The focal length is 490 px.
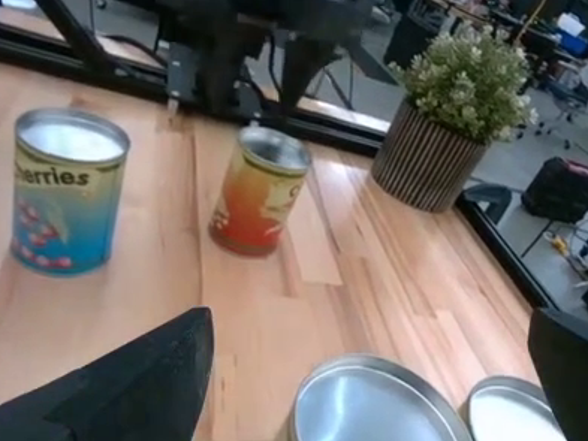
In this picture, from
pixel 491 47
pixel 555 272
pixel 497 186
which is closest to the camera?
pixel 491 47

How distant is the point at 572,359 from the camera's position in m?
0.086

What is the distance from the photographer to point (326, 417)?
0.161m

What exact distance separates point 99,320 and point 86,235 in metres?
0.059

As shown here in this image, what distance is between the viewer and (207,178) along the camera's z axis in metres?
0.535

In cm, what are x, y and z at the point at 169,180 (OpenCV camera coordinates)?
(-12.5, -4.0, 50.8)

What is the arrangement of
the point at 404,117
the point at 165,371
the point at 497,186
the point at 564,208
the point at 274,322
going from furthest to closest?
1. the point at 564,208
2. the point at 497,186
3. the point at 404,117
4. the point at 274,322
5. the point at 165,371

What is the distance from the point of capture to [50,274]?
13.94 inches

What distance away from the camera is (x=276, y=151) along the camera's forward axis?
0.415 m

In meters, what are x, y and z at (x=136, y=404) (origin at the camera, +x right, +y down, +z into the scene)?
(-0.023, 0.027, 0.073)

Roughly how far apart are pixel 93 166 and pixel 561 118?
5152 millimetres

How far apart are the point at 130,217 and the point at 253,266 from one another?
115mm

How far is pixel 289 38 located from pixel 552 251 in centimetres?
296.2

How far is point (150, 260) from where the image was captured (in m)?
0.401

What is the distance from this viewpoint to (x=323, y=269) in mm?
471

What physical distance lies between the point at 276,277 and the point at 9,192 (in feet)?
0.747

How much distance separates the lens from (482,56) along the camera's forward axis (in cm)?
56.1

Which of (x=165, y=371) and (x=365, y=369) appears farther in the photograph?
(x=365, y=369)

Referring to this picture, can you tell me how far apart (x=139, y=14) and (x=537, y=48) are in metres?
4.174

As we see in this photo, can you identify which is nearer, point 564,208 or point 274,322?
point 274,322

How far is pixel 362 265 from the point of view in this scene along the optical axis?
1.633 ft

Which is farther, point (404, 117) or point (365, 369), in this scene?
point (404, 117)

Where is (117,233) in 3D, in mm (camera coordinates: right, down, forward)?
(-145, 12, 415)
